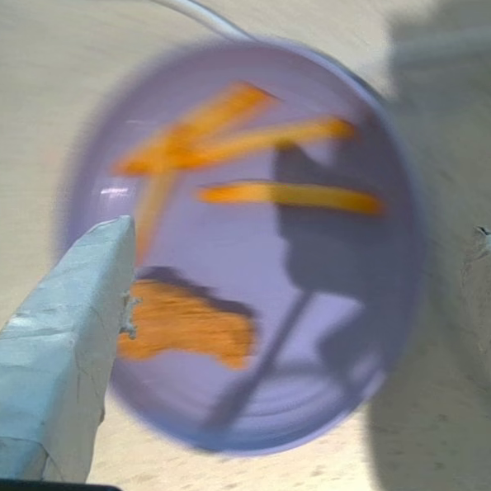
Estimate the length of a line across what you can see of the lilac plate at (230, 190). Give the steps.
Real size ≈ 21.9 cm
Edges: (182, 51), (316, 436)
Size in pixels = √((316 − 182)² + (436 − 51)²) = 408 px
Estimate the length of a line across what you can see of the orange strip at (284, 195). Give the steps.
Real size ≈ 10.2 cm
Edges: (200, 189), (382, 202)
Size in pixels = √((382 − 200)² + (202 − 189)²) = 182 px
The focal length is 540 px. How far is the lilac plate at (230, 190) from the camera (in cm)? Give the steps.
Depth = focal length × real size / size in pixels = 540 × 21.9 / 408 = 29.0 cm
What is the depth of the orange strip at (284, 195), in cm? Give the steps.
Depth = focal length × real size / size in pixels = 540 × 10.2 / 182 = 30.3 cm
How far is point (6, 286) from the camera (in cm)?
36.8
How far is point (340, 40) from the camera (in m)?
0.27
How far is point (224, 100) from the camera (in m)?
0.29
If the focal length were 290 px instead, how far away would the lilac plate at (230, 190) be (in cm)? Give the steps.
Depth = focal length × real size / size in pixels = 290 × 21.9 / 408 = 15.6 cm
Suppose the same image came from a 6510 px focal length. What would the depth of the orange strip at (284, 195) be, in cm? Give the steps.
Depth = focal length × real size / size in pixels = 6510 × 10.2 / 182 = 364.8 cm
